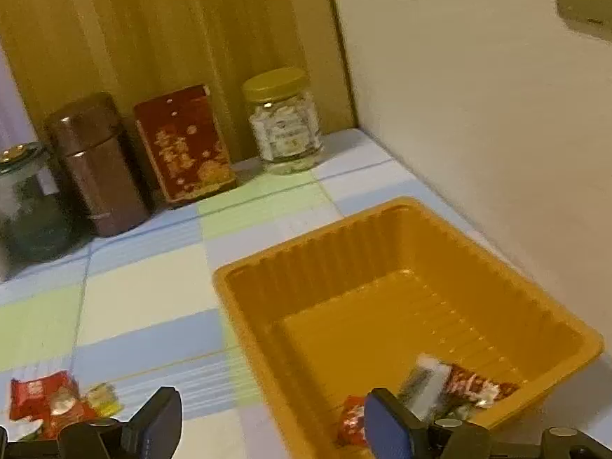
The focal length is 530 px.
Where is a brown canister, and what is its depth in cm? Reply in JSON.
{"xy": [89, 140], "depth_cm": 68.5}
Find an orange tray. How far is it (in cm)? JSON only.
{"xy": [334, 311], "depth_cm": 49.5}
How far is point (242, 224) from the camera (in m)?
0.683
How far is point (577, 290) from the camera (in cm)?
38.6
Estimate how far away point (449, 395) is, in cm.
35.1
